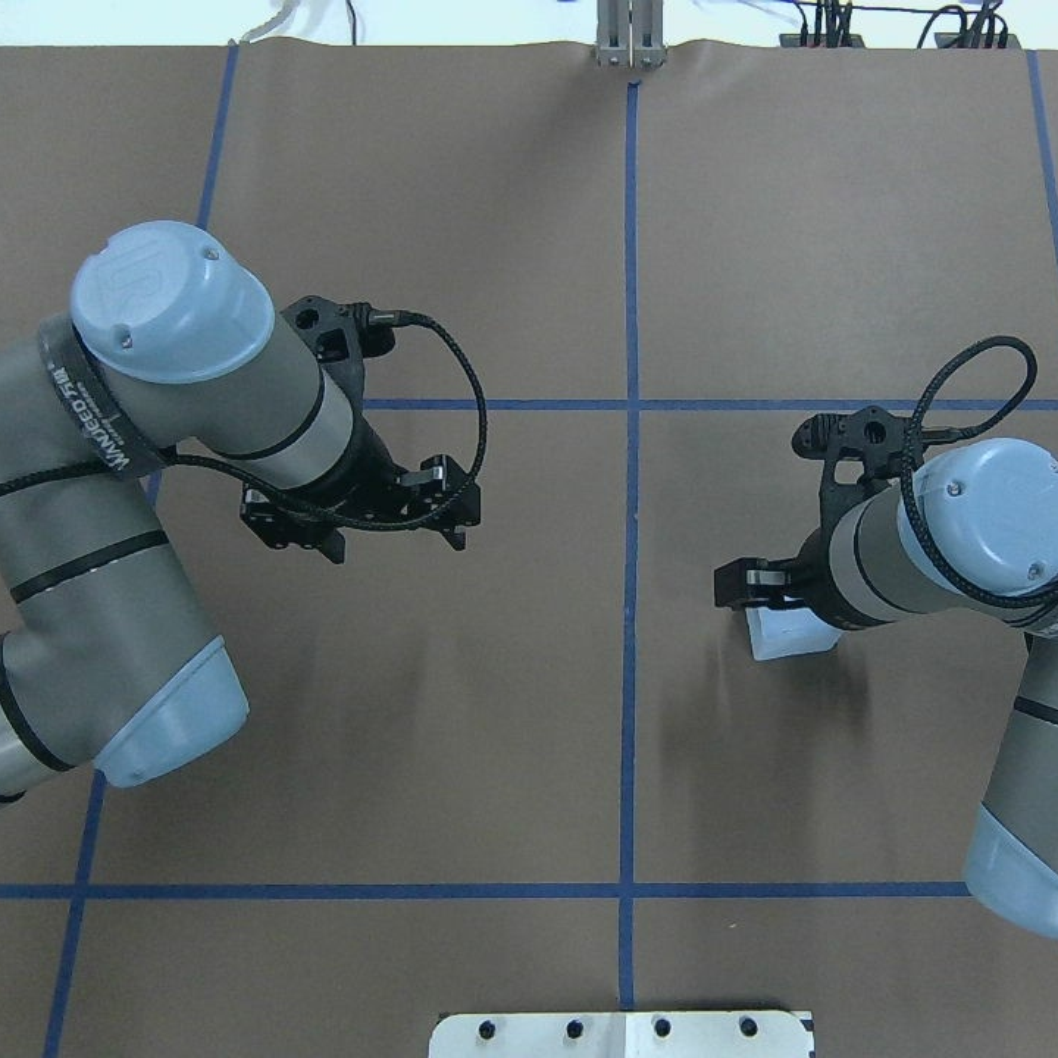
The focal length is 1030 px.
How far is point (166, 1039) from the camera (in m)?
0.72
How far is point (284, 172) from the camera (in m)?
0.98
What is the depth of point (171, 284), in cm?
45.6
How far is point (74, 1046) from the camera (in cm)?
71.1
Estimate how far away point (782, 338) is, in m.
0.93
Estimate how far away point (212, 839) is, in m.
0.77
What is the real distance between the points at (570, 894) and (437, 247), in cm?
58.1
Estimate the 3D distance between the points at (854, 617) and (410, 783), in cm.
37.0
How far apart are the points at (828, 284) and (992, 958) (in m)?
0.58
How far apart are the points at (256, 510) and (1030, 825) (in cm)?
49.9
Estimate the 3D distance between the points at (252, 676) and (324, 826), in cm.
13.4
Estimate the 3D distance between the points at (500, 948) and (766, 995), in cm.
19.4
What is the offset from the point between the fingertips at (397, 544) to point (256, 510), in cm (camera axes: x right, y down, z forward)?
-6.9, -2.3, -8.9
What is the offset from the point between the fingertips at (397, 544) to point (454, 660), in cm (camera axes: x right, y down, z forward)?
3.0, 9.3, 6.3
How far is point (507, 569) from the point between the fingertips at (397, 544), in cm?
11.8
